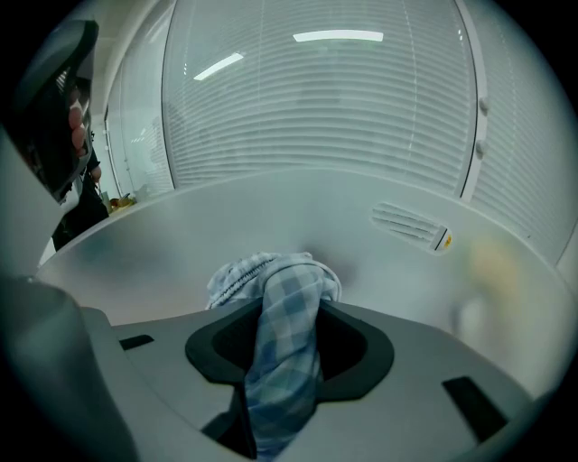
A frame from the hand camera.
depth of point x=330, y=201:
28.5 cm.
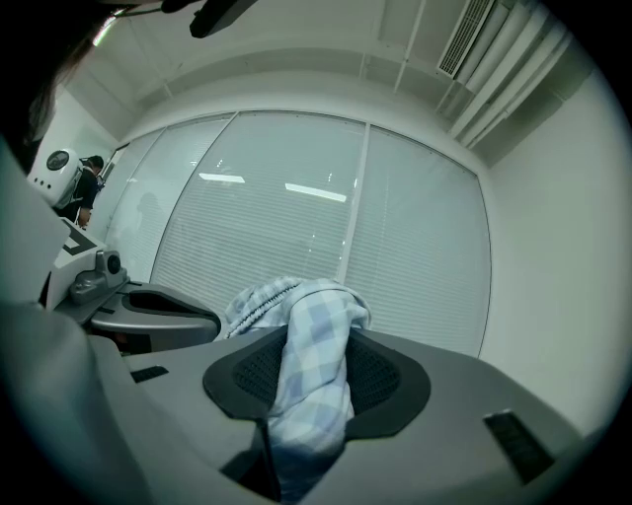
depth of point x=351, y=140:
80.5 cm.
